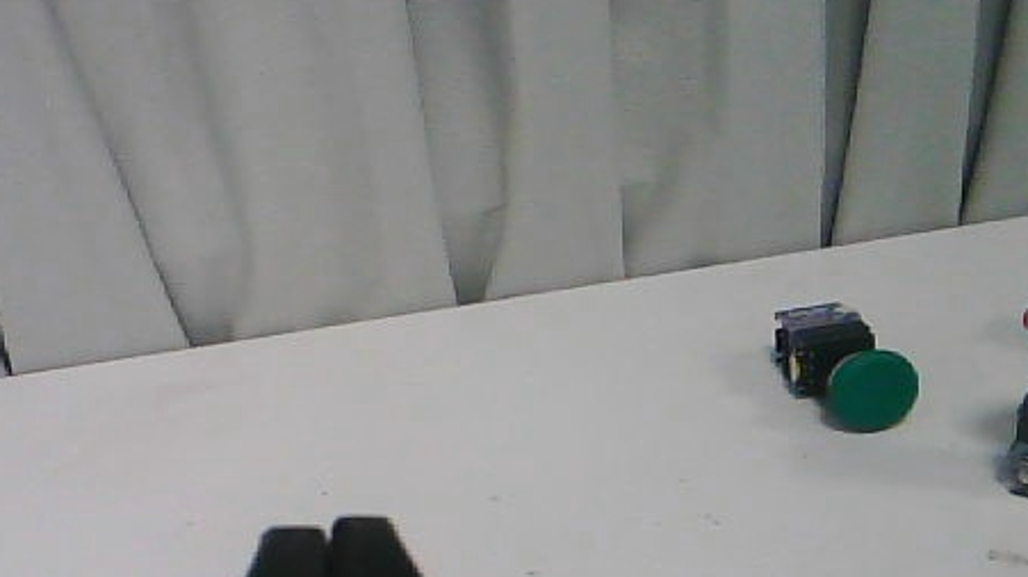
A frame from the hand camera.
Width-wise, the green button seen at <876, 384> comes in at 4 cm.
